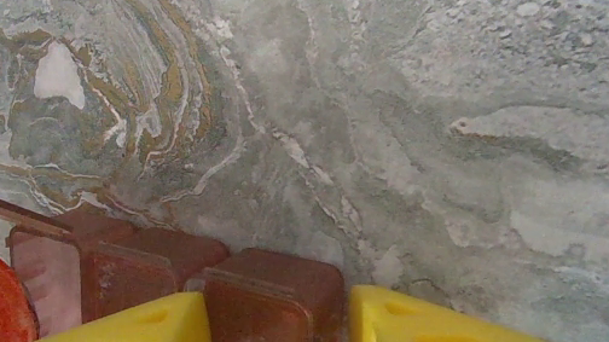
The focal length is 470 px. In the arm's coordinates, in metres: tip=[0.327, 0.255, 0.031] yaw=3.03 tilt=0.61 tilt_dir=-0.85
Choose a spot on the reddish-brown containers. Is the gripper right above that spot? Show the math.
Reddish-brown containers: pixel (271, 306)
Going straight down, the gripper lands at: (277, 310)
Error right in the image ≈ 0.002 m
Error up in the image ≈ 0.003 m
Image right, in the arm's axes = (cos(yaw), sin(yaw)) = (cos(3.03), sin(3.03)) = (-0.994, 0.111)
Image up, in the arm's axes = (-sin(yaw), cos(yaw)) = (-0.111, -0.994)
Move = error right · image right + error up · image up = 0.002 · (-0.994, 0.111) + 0.003 · (-0.111, -0.994) = (-0.002, -0.003) m
Goal = tip + move = (0.327, 0.255) + (-0.002, -0.003) = (0.325, 0.252) m
Distance to move = √((-0.002)² + (-0.003)²) = 0.004 m
Lined up (within 0.02 m)? 0.004 < 0.02, so yes
